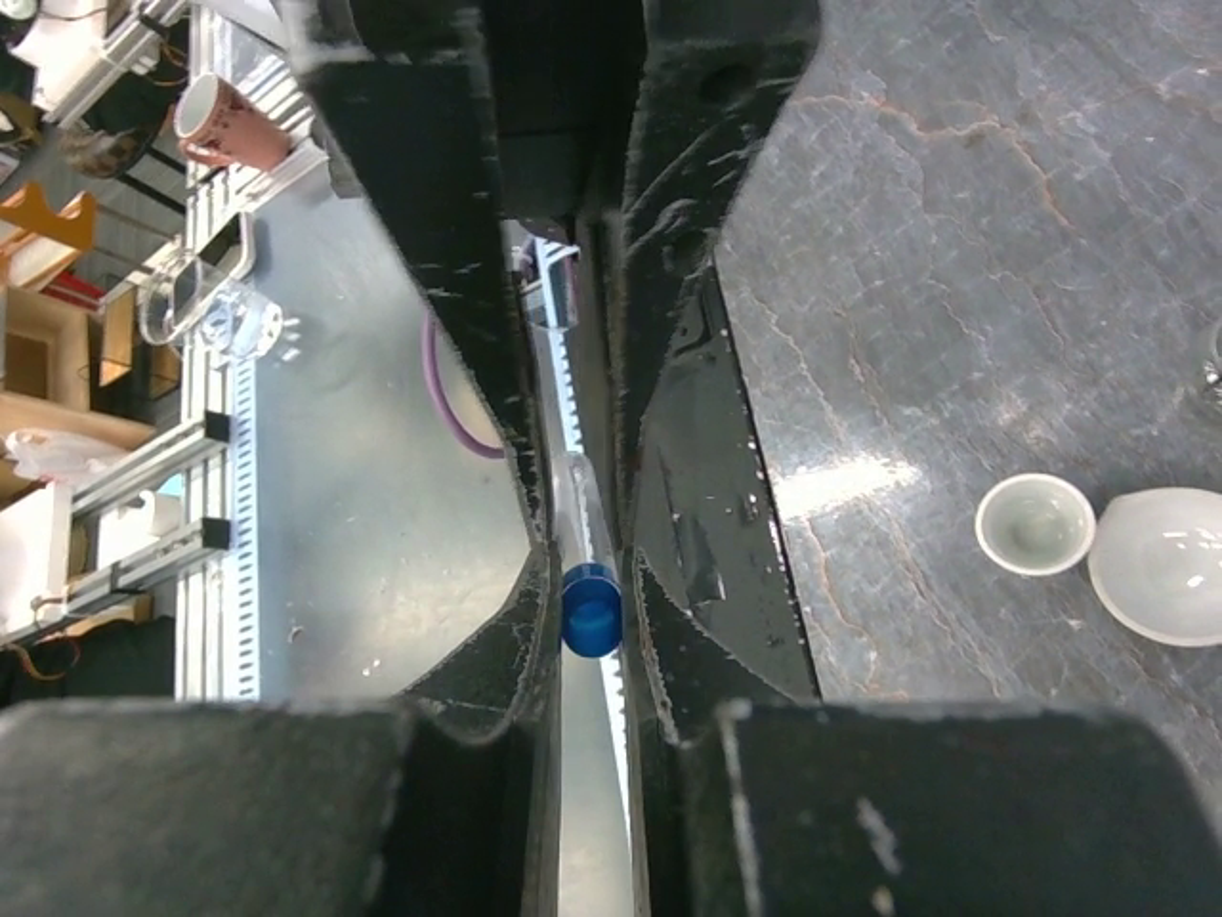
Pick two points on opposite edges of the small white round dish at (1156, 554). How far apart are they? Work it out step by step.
Real span ~ 6.2 cm
Opposite edges: (1155, 490), (1155, 639)
Span in the image = 639 - 490 = 149 px
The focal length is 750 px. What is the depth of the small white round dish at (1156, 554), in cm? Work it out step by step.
Depth = focal length * real span / span in the image = 750 * 6.2 / 149 = 31.2 cm
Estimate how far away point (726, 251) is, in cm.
47.8
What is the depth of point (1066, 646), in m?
0.339
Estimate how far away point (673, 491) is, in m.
0.459
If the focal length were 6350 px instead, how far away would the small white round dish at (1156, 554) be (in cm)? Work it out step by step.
Depth = focal length * real span / span in the image = 6350 * 6.2 / 149 = 264.2 cm
